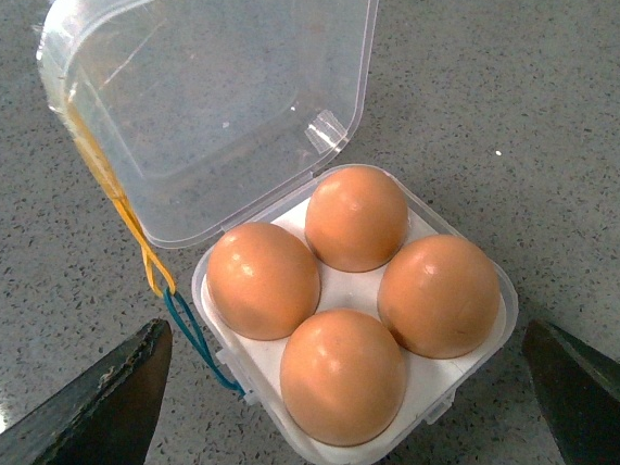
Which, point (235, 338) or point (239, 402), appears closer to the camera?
point (235, 338)

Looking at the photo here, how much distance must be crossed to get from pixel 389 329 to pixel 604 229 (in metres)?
0.140

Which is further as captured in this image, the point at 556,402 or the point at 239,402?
the point at 239,402

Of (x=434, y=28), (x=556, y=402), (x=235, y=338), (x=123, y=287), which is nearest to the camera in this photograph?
(x=556, y=402)

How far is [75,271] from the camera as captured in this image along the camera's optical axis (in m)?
0.215

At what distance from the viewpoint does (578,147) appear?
25.1cm

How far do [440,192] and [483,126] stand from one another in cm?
6.2

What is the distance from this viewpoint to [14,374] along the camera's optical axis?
7.35 inches

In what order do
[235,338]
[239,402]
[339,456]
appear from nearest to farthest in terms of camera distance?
[339,456]
[235,338]
[239,402]

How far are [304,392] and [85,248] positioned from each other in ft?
0.500

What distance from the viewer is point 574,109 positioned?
0.887ft

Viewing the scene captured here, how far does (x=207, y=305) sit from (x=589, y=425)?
123 millimetres

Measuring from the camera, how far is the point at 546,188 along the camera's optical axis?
23.5cm

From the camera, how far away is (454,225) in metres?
0.225

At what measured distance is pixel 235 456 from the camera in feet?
0.549

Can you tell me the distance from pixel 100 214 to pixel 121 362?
17.5 cm

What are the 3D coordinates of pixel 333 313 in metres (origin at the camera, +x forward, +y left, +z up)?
(0.140, -0.008, -0.026)

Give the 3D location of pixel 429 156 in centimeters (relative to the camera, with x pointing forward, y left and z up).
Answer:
(25.3, -7.0, 4.4)

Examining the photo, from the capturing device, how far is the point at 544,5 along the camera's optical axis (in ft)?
1.116

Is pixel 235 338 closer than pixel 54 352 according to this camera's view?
Yes

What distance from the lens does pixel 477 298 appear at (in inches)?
5.59

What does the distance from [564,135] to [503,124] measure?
3.5cm

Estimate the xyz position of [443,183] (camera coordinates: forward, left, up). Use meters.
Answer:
(0.241, -0.074, 0.027)
